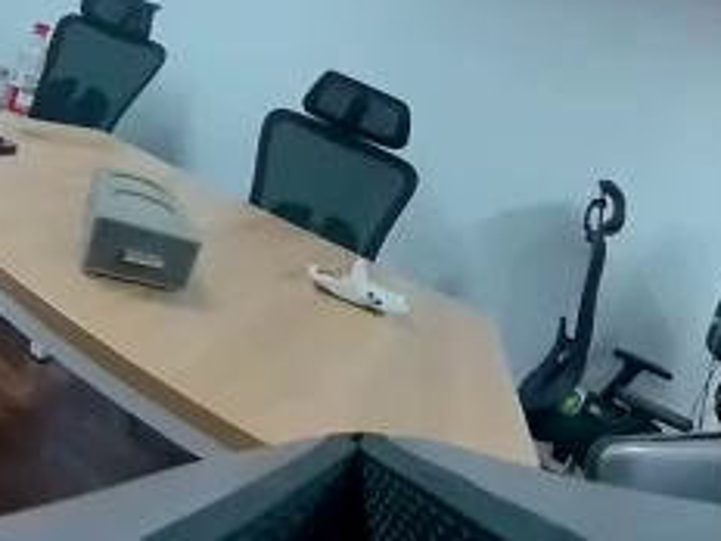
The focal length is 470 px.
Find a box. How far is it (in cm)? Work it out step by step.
Location: (144, 234)
Edges: (87, 219), (199, 243)
Apparent size = sqrt((199 - 87)**2 + (243 - 219)**2) = 115 px
Real size ~ 12.2 cm
Depth = focal length * real size / apparent size = 470 * 12.2 / 115 = 49.9 cm
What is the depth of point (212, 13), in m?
2.031
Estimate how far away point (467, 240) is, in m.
1.839
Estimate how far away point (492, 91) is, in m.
1.806
